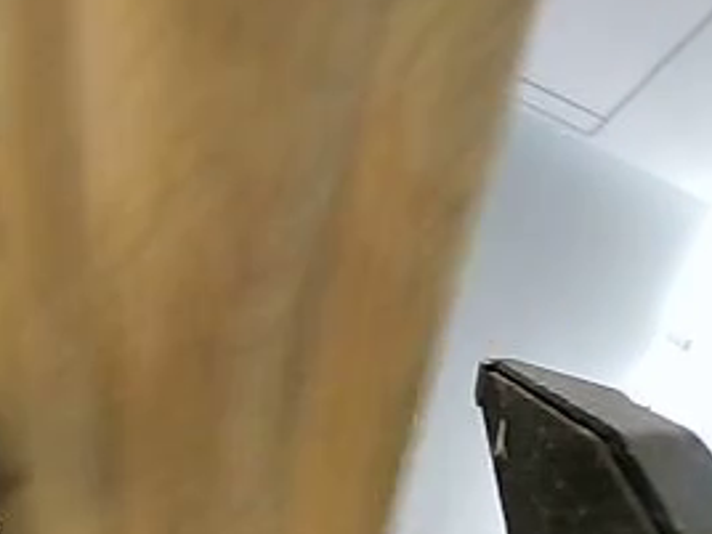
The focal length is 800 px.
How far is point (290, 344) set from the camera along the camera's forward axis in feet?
0.23

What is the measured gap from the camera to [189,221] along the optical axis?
0.06m

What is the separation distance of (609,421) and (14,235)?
55mm

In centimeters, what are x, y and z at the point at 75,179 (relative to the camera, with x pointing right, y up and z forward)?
(-2.2, 0.7, 6.2)

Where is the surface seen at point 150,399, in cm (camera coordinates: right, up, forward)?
(-1.8, -1.2, 6.8)

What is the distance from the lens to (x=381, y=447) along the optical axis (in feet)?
0.25

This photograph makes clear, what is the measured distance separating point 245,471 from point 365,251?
2.3 centimetres

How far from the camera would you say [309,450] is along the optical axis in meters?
0.07

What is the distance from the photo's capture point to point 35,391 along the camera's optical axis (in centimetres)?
6.9

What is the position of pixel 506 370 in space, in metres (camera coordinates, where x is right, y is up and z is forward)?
(0.018, -0.012, 0.097)

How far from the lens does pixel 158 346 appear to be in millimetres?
67

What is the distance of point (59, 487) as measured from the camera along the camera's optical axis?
72mm

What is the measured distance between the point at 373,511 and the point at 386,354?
0.060ft

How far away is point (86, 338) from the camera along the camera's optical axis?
0.07 m

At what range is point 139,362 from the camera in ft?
0.22
